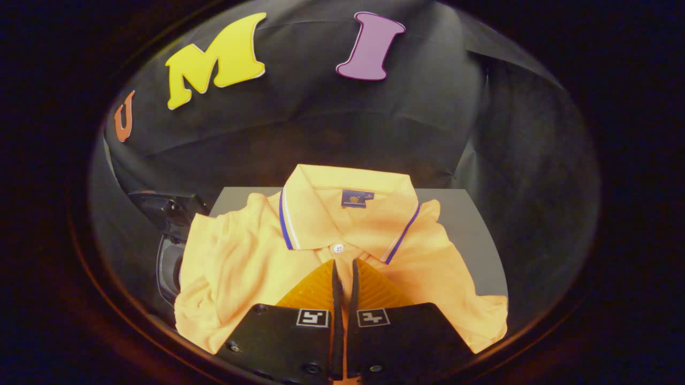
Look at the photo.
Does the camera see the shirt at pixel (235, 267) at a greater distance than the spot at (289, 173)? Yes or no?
No.
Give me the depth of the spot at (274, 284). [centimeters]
11.4 cm from the camera.
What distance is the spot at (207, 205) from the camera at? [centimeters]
The camera is 65.2 cm from the spot at (207, 205).
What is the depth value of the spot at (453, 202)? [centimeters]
Close to 19.8 cm.
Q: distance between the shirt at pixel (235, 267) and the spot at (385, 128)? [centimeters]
That's roughly 55.6 cm.
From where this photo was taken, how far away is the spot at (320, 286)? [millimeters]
Close to 97 mm.
